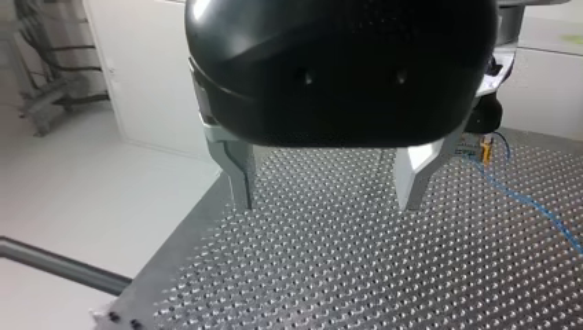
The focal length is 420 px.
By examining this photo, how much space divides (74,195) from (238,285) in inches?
58.06

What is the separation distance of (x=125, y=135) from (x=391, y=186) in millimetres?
1629

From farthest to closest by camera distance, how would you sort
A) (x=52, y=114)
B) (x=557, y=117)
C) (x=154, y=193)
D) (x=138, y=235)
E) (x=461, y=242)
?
(x=52, y=114) > (x=154, y=193) > (x=138, y=235) > (x=557, y=117) > (x=461, y=242)

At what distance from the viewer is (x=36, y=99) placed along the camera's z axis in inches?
80.79

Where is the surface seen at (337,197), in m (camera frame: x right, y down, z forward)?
(0.069, 0.032, 0.698)

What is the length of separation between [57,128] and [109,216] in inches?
31.63

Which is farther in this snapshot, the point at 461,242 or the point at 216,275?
the point at 461,242

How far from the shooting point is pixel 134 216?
166.6 cm

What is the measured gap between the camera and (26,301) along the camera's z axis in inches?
53.41

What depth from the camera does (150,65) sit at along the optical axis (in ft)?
5.587

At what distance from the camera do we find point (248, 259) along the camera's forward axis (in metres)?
0.585

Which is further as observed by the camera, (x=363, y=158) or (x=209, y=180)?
(x=209, y=180)

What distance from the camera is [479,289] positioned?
0.556 m

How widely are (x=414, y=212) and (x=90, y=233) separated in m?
1.344

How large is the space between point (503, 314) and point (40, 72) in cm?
230.8

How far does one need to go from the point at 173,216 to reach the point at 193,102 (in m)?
0.482

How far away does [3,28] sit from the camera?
1852mm

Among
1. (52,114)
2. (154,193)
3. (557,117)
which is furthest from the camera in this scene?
(52,114)

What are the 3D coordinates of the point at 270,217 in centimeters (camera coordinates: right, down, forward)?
(-4.1, 6.3, 65.5)

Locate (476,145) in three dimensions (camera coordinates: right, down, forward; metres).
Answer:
(0.252, -0.046, 0.585)

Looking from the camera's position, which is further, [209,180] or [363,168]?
[209,180]

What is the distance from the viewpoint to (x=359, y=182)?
0.734 metres

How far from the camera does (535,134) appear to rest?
87.4cm
